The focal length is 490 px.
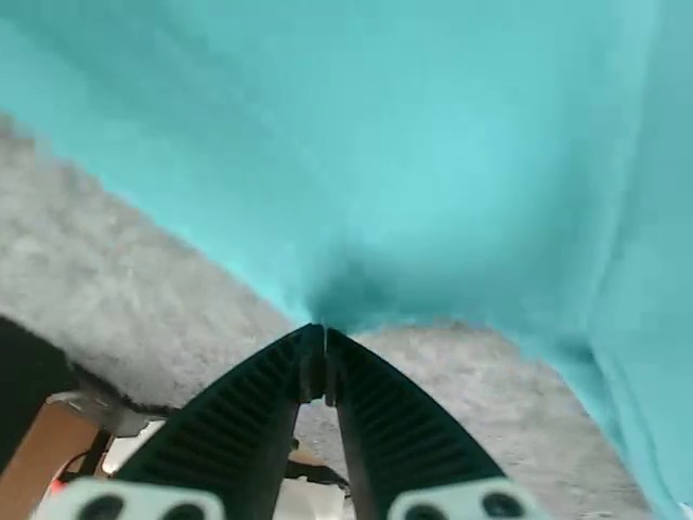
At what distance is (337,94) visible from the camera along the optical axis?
8.3 centimetres

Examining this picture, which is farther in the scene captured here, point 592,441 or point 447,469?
point 592,441

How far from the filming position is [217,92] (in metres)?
0.09

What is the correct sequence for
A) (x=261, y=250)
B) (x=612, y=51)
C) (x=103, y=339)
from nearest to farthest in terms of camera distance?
(x=612, y=51) < (x=261, y=250) < (x=103, y=339)

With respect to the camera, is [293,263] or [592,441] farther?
[592,441]

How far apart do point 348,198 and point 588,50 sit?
4.9 centimetres

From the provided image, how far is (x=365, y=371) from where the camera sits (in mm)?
112

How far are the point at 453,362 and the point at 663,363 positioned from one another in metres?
0.05

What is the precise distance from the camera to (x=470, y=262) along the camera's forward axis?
0.11 meters

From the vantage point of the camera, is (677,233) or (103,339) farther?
(103,339)

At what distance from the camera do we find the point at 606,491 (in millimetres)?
202

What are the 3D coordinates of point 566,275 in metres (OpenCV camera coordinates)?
(0.046, 0.003, 0.108)

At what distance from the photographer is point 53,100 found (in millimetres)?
91

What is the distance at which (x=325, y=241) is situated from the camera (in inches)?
4.33

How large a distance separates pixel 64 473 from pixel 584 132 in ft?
0.86

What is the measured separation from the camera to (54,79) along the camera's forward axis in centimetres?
8.7

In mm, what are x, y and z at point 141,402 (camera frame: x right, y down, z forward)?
(-87, 57, 198)

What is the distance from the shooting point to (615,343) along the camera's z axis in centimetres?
12.4

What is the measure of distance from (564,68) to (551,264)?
0.148 ft

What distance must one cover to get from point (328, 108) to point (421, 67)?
1.7cm

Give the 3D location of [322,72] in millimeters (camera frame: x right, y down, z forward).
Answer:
(-6, -31, 80)

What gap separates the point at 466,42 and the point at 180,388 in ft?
0.52

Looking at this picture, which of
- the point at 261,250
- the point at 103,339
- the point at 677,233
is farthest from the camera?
the point at 103,339
